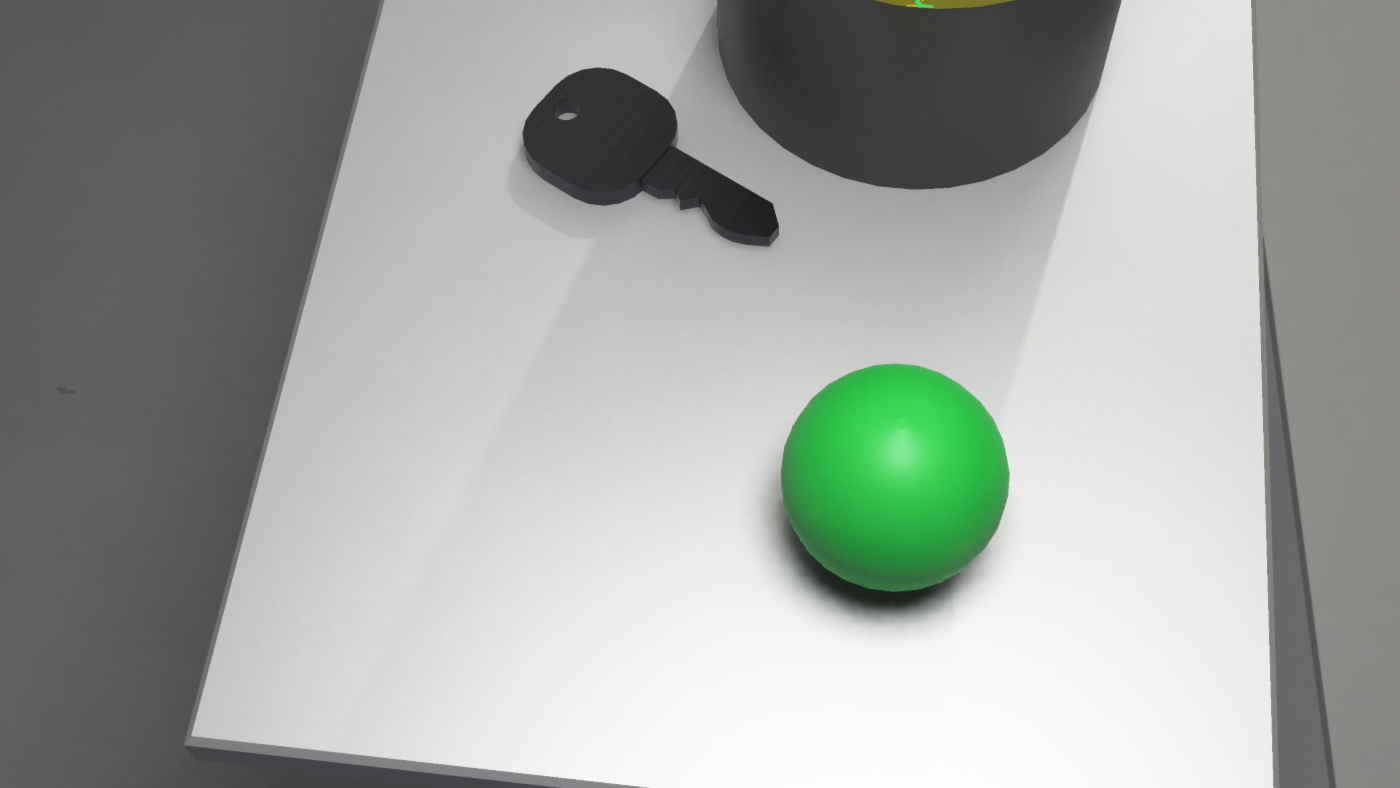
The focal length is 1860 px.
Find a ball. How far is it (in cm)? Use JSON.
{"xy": [895, 477], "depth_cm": 22.0}
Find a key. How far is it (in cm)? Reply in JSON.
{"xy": [634, 154], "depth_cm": 27.3}
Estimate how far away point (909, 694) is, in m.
0.235
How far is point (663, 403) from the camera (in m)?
0.256
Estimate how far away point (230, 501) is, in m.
0.406
